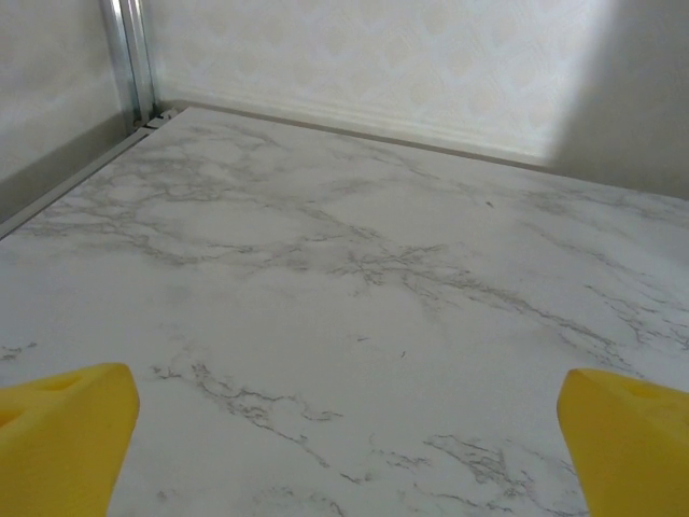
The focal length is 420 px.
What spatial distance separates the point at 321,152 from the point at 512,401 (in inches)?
11.52

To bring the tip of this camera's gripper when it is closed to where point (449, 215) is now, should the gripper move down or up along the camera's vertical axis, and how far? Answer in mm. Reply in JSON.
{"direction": "up", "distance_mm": 64}

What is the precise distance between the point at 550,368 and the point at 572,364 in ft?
0.051

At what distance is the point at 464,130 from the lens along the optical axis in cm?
45.9

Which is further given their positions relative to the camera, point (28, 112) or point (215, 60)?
point (215, 60)

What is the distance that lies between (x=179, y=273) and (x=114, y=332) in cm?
5.5

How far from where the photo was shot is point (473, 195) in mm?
391

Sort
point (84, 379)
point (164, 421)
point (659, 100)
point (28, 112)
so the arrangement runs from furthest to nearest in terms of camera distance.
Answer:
point (659, 100) > point (28, 112) > point (164, 421) > point (84, 379)

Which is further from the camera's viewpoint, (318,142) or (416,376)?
(318,142)

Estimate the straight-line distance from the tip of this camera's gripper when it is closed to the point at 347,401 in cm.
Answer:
12.3

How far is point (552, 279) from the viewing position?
12.06 inches

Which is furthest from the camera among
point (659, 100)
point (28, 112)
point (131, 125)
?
point (131, 125)

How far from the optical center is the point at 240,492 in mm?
172

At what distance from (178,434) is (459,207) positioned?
28.2 centimetres

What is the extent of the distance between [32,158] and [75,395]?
39.3 centimetres

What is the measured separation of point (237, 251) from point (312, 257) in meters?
0.052

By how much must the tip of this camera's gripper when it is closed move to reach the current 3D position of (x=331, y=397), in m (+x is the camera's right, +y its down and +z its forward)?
(-0.007, 0.041, 0.116)

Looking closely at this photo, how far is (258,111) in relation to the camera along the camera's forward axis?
0.488 metres

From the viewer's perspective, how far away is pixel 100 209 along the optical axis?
0.309 metres

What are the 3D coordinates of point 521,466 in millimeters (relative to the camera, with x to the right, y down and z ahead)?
(83, 98, 194)

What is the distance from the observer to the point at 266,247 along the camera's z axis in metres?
0.297

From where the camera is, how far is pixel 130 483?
17.0cm

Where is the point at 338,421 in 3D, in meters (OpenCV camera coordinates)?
(-0.002, 0.079, 0.202)

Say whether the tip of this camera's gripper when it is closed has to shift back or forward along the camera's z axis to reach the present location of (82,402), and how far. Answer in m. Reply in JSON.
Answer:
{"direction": "back", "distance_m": 0.017}

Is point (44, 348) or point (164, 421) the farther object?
point (44, 348)

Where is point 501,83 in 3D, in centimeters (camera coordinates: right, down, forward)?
(16.0, -17.5, 42.3)

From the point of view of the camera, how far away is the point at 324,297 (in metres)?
0.266
